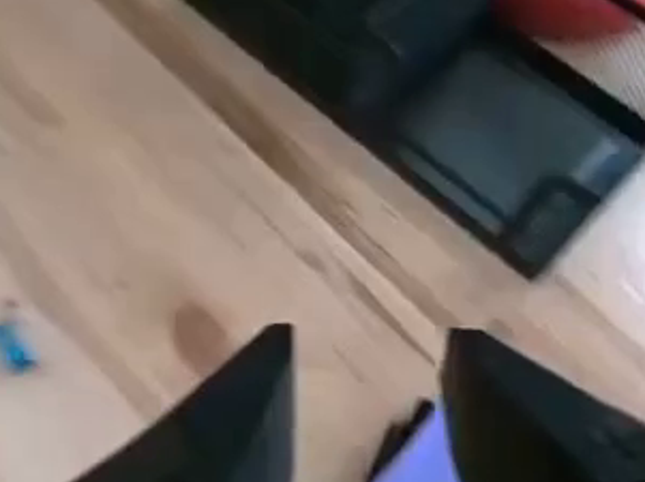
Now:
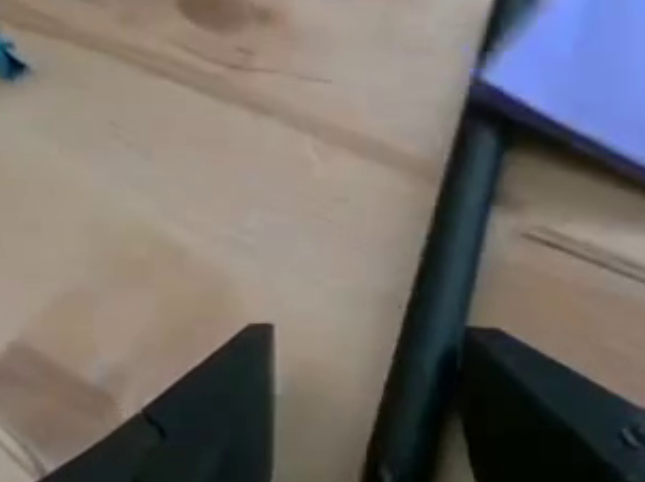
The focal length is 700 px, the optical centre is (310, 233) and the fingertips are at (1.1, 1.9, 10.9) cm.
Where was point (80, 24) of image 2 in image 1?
[89, 318]
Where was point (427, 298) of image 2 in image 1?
out of view
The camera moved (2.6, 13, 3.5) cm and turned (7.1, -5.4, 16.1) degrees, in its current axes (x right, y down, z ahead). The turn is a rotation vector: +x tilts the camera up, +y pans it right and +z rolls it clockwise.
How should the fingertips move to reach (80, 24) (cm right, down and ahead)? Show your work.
Same point in image 1: (89, 318)
Lens distortion: small
Without the rotation = (89, 318) rotated by (-7.1, 5.4, -16.1) degrees = (198, 453)
Parallax in y = 453 - 24 = 429 px
Pixels from centre = 453 - 233 = 220 px
Depth = (focal length · move down - pixels from centre · move ahead) / parallax = (700 · 13 - 220 · 3.5) / 429 = (9100 - 770) / 429 = 8330 / 429 = 19.4 cm
Right of the camera = (x - centre x) · depth / focal length = (80 - 310) · 19.4 / 700 = -6.4 cm
Down from the camera = (y - centre y) · depth / focal length = (24 - 233) · 19.4 / 700 = -5.8 cm
Offset = (right, down, depth) - fingertips = (-6.4, -5.8, 19.4) - (1.1, 1.9, 10.9) = (-7.5, -7.7, 8.5) cm
Would closing now pinch that exact spot? no
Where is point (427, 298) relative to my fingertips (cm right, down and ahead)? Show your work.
Same point in image 1: out of view, so can't triangulate
Estimated depth ≈ 11.5 cm
Right of the camera = (x - centre x) · depth / focal length = (427 - 310) · 11.5 / 700 = 1.9 cm
Down from the camera = (y - centre y) · depth / focal length = (298 - 233) · 11.5 / 700 = 1.1 cm
Offset = (right, down, depth) - fingertips = (1.9, 1.1, 11.5) - (1.1, 1.9, 10.9) = (0.8, -0.8, 0.6) cm
Would closing now pinch that exact spot? maybe
